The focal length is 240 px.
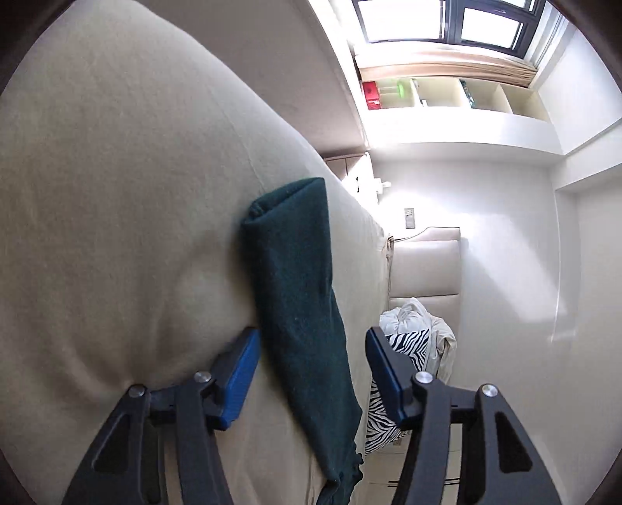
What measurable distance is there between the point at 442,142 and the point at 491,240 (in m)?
0.912

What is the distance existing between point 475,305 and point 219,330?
211.6 cm

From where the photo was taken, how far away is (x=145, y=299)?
54mm

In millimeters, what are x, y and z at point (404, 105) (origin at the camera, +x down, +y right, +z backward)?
(-1322, 764, -1510)

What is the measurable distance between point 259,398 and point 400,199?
2.007 m

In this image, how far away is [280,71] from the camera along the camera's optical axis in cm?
82.8

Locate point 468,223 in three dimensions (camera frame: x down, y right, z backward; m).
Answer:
(-0.372, 1.316, -1.669)

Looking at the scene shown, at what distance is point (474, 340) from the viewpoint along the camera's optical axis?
1.627m

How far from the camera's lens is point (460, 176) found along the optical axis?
1677 millimetres

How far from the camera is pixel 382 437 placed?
762 mm

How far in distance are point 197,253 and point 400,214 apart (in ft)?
6.489

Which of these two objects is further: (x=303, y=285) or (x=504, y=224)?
(x=504, y=224)

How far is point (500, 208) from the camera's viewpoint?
157.1 cm

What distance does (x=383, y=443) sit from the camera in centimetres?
76.8

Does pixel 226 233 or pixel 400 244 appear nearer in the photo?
pixel 226 233

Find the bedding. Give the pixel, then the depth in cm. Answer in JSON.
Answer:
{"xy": [117, 233], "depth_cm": 4.4}

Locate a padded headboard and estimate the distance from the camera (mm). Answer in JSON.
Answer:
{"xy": [424, 264], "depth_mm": 1651}

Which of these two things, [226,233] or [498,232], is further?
[498,232]

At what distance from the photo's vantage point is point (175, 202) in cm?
6.1
